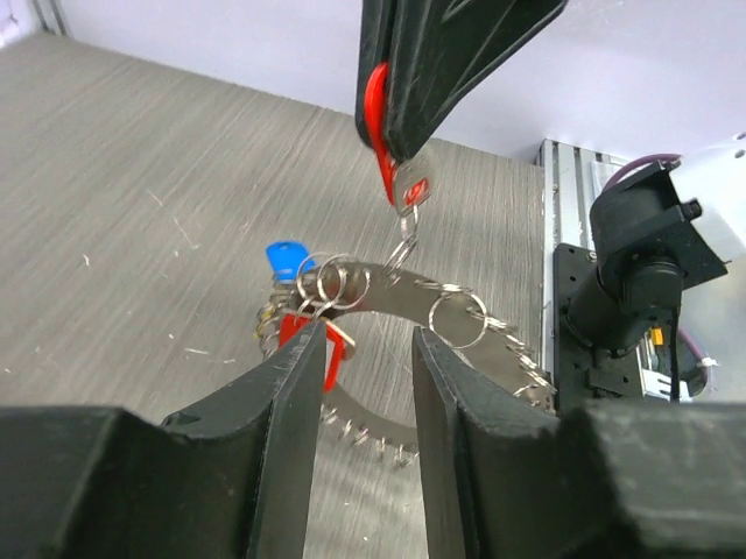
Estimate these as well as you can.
1. Is the gripper pointing at the red key at (375, 117) tightly enough, meaning within 1.3 inches?
no
2. Find the distance between the red key at (375, 117) and the camera.
about 5 inches
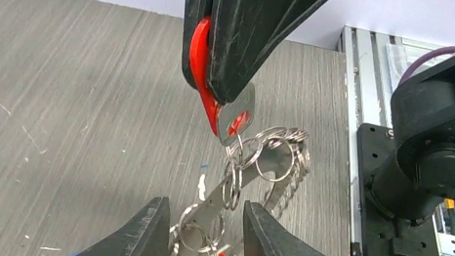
3. Is the gripper pointing at the silver key at (234, 117) tightly enough, meaning within 2 inches?
yes
4. Find the distance between the silver key at (234, 117) and the camera.
about 6 inches
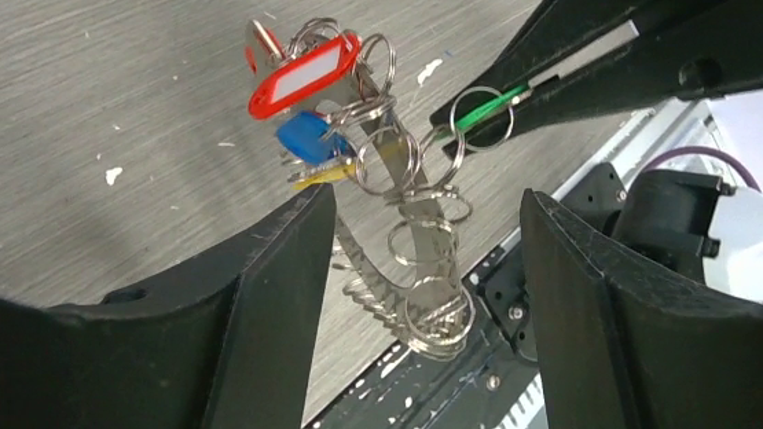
5. Is the gripper pointing at the red tag at (307, 76) tightly enough, meaning within 0.8 inches?
no
6. Find the distance between the red tag at (307, 76) and the camera.
about 7 inches
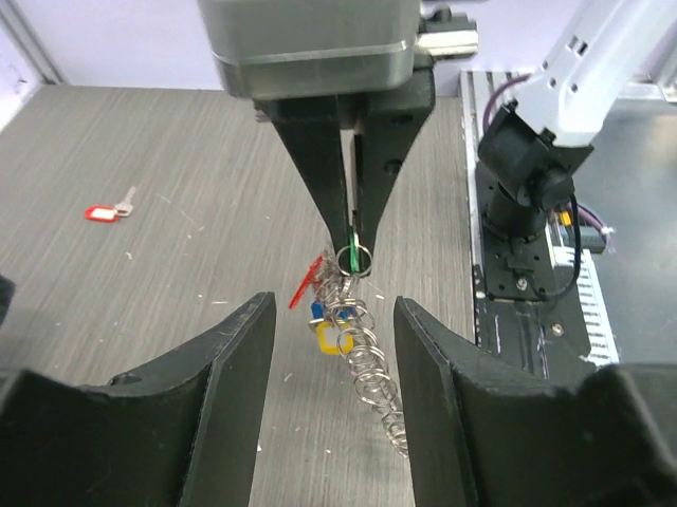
7. Find the distance between the keys at (336, 308) and the camera.
about 9 inches
